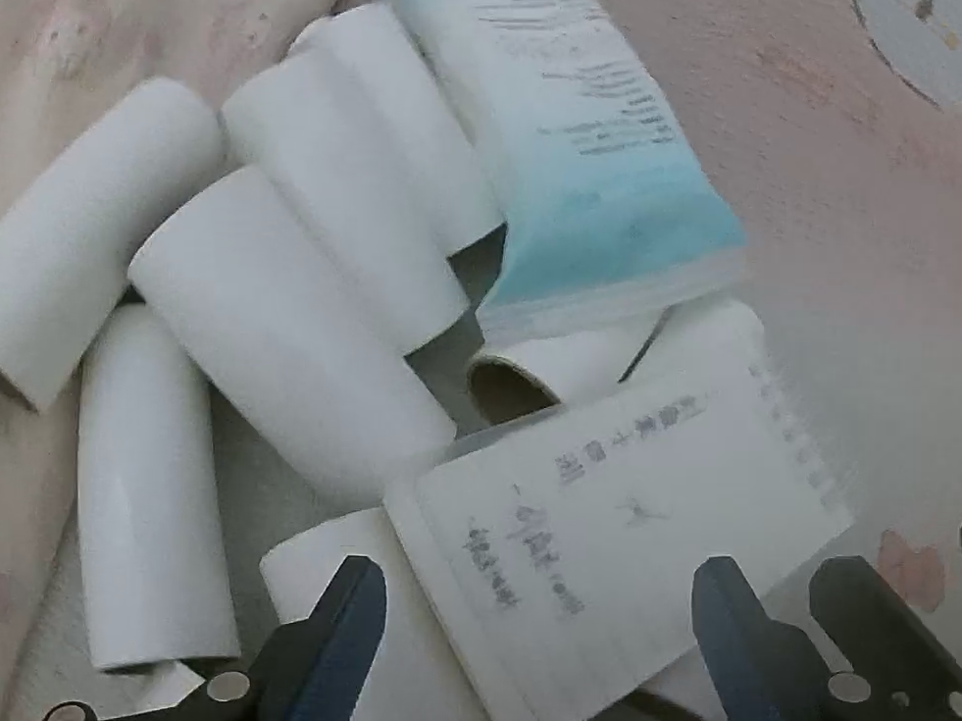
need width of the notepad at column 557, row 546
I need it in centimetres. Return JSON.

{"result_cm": 7.8}

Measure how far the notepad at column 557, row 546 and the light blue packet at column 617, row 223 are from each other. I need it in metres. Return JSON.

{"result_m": 0.106}

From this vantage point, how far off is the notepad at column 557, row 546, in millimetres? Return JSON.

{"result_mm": 158}

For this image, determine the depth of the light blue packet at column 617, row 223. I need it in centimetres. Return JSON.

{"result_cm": 19.2}

